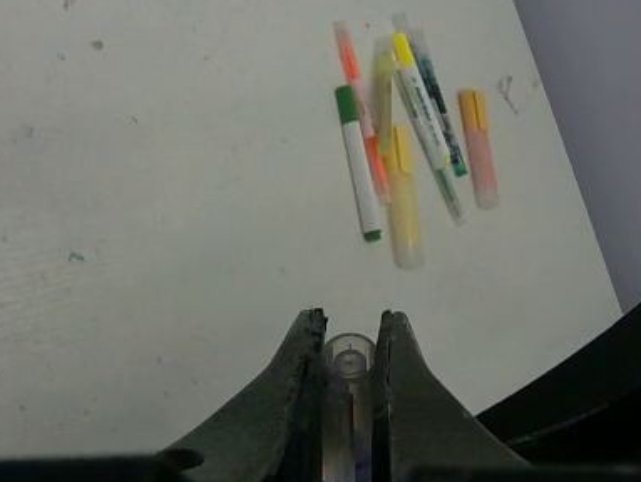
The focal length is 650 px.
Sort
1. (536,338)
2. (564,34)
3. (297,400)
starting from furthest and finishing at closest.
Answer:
(564,34) → (536,338) → (297,400)

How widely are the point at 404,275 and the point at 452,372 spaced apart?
0.088 m

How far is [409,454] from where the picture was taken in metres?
0.073

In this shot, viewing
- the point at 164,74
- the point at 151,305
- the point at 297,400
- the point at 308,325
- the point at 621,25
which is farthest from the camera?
the point at 621,25

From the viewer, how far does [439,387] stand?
0.097 metres

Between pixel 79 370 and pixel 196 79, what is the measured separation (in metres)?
0.192

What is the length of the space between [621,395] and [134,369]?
0.872 ft

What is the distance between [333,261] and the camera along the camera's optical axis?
0.463 meters

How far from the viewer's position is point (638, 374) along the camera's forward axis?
0.152m

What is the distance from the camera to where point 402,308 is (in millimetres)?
496

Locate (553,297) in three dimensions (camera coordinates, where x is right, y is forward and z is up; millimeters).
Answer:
(236, 641, -57)

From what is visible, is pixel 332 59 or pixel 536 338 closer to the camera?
pixel 332 59

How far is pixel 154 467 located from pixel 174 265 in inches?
13.78

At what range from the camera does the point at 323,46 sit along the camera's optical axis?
51.1cm

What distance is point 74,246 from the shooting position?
0.352m

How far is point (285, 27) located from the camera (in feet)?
1.600

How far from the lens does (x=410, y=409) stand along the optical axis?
8.9 centimetres

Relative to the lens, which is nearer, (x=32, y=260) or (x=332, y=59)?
(x=32, y=260)

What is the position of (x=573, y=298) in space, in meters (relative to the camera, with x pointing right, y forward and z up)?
(0.267, 0.666, -0.061)

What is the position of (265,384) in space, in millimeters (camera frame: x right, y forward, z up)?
(-8, 101, -21)

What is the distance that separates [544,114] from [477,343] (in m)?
0.323

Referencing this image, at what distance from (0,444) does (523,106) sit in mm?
583

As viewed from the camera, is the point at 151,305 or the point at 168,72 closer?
the point at 151,305
